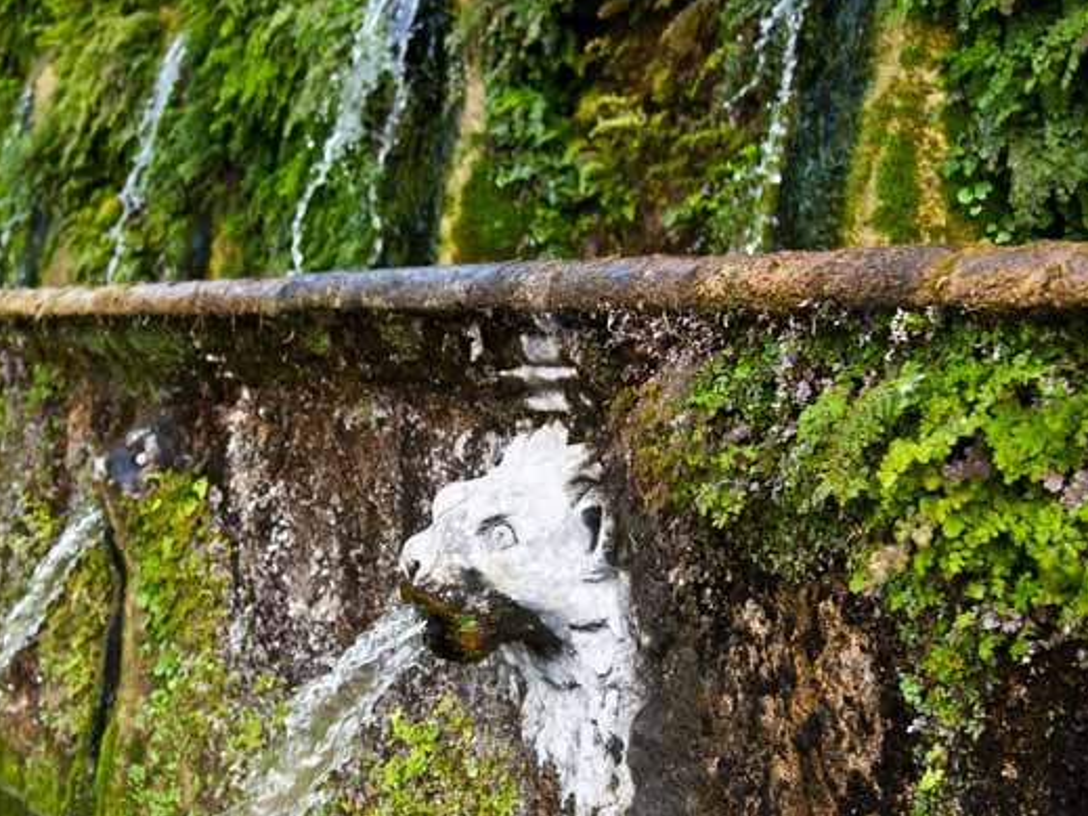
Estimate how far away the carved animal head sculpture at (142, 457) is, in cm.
557.8
